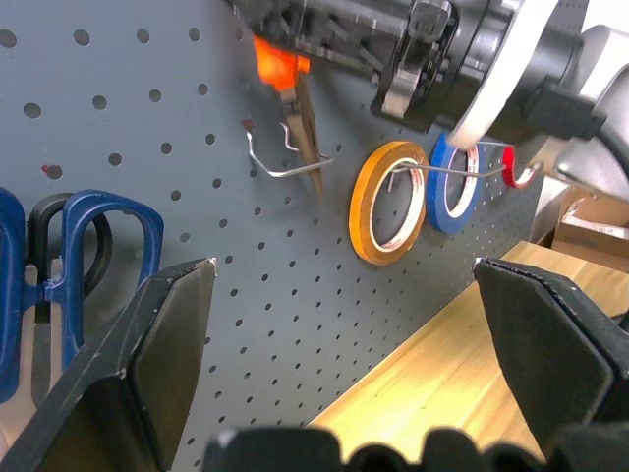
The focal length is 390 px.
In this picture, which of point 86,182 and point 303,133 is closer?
point 86,182

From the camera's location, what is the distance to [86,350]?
0.213 ft

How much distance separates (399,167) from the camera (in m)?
0.313

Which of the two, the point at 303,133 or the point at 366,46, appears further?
the point at 303,133

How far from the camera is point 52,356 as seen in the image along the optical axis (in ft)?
0.484

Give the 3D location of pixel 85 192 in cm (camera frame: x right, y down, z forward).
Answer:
(-8.3, -1.7, 14.0)

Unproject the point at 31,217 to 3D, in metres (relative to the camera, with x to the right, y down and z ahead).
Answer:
(-0.101, -0.007, 0.137)

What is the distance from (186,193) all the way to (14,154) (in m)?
0.073

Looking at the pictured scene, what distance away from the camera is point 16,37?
137mm

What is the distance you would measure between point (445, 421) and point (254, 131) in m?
0.297

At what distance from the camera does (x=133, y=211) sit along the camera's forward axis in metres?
0.147

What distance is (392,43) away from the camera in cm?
13.8

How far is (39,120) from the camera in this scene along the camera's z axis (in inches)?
5.88

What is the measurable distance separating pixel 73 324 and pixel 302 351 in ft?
0.645

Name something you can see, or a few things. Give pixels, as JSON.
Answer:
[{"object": "bent wire hook", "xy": [278, 174]}]

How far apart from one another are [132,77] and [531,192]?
0.604 meters

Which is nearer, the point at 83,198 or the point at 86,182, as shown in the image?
the point at 83,198

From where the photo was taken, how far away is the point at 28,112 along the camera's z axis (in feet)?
0.479
